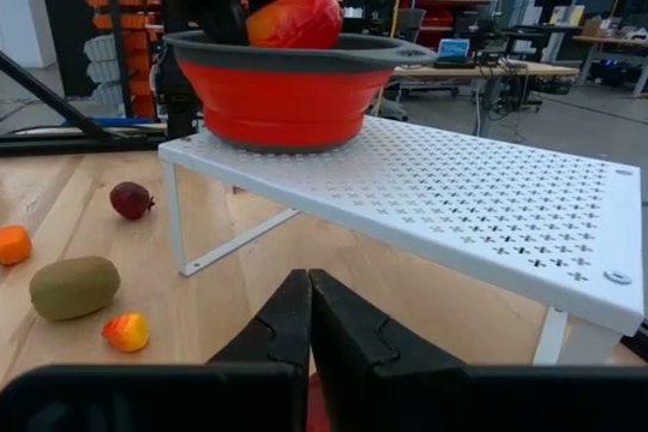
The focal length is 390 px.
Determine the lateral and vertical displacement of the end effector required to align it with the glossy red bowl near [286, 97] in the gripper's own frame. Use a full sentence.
In gripper coordinates, pointing the fingers straight at the glossy red bowl near [286, 97] calls for a shift of 0.1 cm to the right and 4.0 cm up.
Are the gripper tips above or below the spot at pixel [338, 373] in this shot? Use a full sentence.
In the shot, the gripper tips are above the spot at pixel [338, 373].
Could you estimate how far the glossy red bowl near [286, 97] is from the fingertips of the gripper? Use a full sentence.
The distance from the fingertips to the glossy red bowl near [286, 97] is 17.5 cm.
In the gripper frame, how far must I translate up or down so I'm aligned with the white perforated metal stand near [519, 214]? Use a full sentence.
The up/down offset of the white perforated metal stand near [519, 214] from the tool axis, in the tool frame, is 2.0 cm down.
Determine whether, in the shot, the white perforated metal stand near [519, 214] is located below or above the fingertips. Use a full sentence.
In the shot, the white perforated metal stand near [519, 214] is above the fingertips.
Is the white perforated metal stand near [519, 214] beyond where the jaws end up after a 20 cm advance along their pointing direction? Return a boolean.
false
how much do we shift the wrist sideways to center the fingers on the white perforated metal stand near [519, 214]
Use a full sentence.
The TCP must translate sideways to align with the white perforated metal stand near [519, 214], by 13.4 cm to the right.
